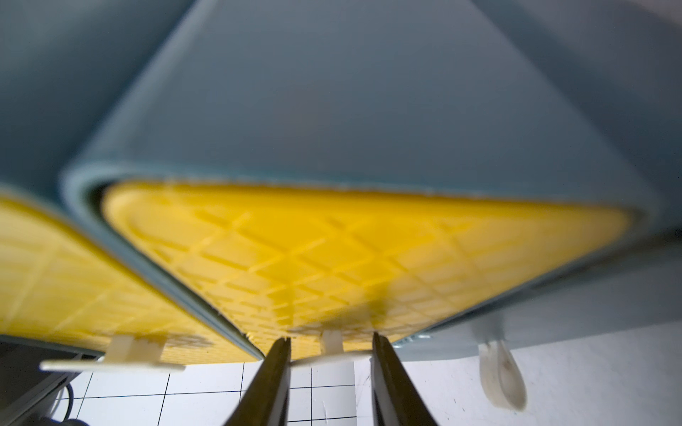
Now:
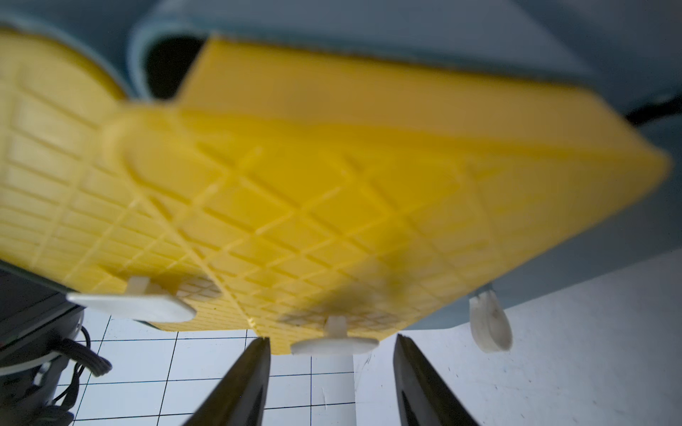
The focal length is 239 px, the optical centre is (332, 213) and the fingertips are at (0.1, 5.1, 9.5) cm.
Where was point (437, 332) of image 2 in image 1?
[441, 362]
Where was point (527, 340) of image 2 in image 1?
[539, 384]
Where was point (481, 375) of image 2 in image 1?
[490, 414]
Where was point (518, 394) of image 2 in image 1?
out of view
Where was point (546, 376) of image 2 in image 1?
out of view
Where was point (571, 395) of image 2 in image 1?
out of view
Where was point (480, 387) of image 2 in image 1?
[488, 425]
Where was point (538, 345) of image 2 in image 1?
[553, 392]
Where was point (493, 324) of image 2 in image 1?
[504, 376]
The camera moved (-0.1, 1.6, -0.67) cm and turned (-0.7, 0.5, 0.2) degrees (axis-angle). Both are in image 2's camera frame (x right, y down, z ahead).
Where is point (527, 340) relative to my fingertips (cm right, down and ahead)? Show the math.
In image 1: (539, 384)
Lens distortion: small
With the camera's turn undone = (539, 384) rotated by (0.7, -0.5, -0.2) degrees = (534, 378)
Disparity in y = 378 - 340 = 38 px
Pixels from centre = 378 - 213 = 165 px
Depth = (focal length · move down - pixels from centre · move ahead) / disparity = (239 · 1.6 - 165 · (-0.67)) / 38 = (382.4 - (-110.55)) / 38 = 492.95 / 38 = 13.0 cm
Right of the camera ≈ 10.7 cm
Down from the camera ≈ 6.5 cm
Offset = (right, down, depth) - fingertips = (10.7, 6.5, 13.0) - (0.1, 5.1, 9.5) = (10.6, 1.4, 3.5) cm
If I closed now, would that point be between the fingertips? no
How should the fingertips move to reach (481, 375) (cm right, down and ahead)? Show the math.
In image 1: (490, 414)
Lens distortion: small
With the camera's turn undone = (490, 414) rotated by (0.7, -0.5, -0.2) degrees = (486, 407)
Disparity in y = 407 - 375 = 32 px
Pixels from centre = 407 - 213 = 194 px
Depth = (focal length · move down - pixels from centre · move ahead) / disparity = (239 · 1.6 - 194 · (-0.67)) / 32 = (382.4 - (-129.98)) / 32 = 512.38 / 32 = 16.0 cm
Right of the camera ≈ 10.1 cm
Down from the camera ≈ 10.2 cm
Offset = (right, down, depth) - fingertips = (10.1, 10.2, 16.0) - (0.1, 5.1, 9.5) = (10.0, 5.1, 6.5) cm
If I closed now, would that point be between the fingertips? no
